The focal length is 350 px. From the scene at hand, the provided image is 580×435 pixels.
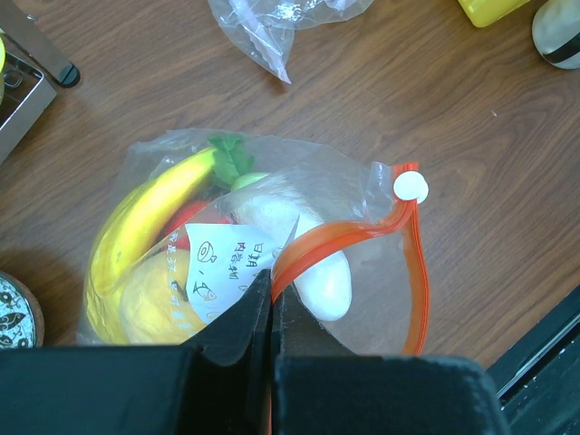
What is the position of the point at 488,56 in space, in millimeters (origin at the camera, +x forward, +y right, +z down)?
(385, 213, -181)

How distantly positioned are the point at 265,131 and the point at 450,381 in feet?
1.074

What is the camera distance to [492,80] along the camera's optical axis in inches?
15.10

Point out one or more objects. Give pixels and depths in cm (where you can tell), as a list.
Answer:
- red-orange zipper (362, 231)
- yellow banana (146, 227): 25.2 cm

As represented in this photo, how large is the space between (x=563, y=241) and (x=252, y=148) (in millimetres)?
349

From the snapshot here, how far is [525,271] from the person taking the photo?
37.1cm

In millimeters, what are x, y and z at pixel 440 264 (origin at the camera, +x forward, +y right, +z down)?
(357, 147, 44)

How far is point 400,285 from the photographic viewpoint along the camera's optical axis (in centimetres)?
34.9

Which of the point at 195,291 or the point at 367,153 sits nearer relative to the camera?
the point at 195,291

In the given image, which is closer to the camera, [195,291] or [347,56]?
[195,291]

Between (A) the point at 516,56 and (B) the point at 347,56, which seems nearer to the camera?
(B) the point at 347,56

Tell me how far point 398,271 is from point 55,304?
313 mm

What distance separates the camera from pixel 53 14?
319 millimetres

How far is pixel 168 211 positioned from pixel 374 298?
20.8 cm

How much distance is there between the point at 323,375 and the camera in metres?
0.032

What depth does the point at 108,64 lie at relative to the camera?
32.3 centimetres

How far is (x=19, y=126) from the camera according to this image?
280mm

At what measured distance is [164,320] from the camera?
209 mm
